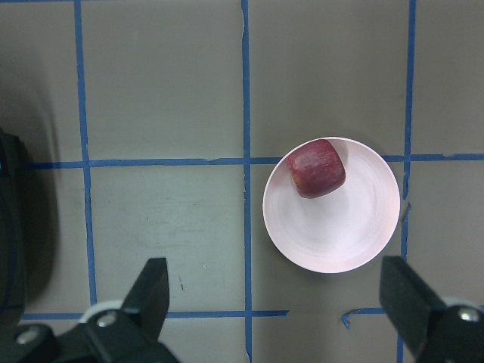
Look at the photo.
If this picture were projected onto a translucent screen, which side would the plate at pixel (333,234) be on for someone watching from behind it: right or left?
left
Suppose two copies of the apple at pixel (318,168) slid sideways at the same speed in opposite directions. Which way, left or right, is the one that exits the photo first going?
right
